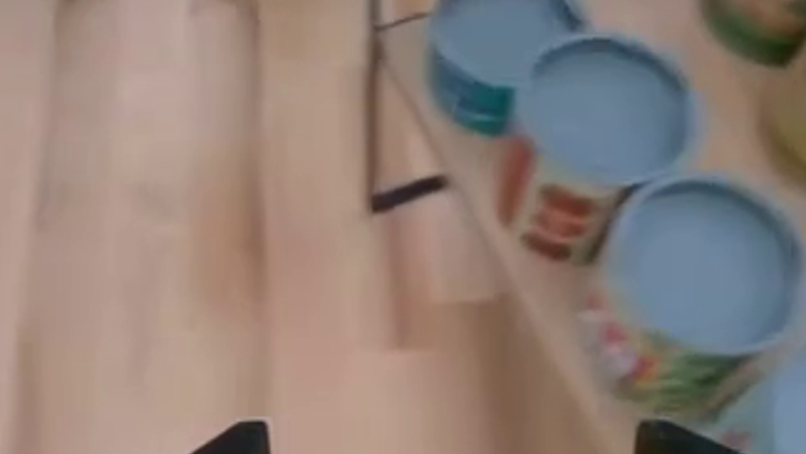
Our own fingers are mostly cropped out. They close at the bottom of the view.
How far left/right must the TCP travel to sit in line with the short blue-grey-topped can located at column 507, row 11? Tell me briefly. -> My estimate is 4 cm to the right.
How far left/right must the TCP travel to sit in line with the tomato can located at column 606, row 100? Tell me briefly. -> My estimate is 7 cm to the right.
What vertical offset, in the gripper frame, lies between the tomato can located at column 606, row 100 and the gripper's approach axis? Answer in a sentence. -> The tomato can located at column 606, row 100 is 3 cm up.
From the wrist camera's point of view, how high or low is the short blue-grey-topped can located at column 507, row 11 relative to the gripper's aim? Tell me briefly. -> 6 cm up relative to the gripper axis.
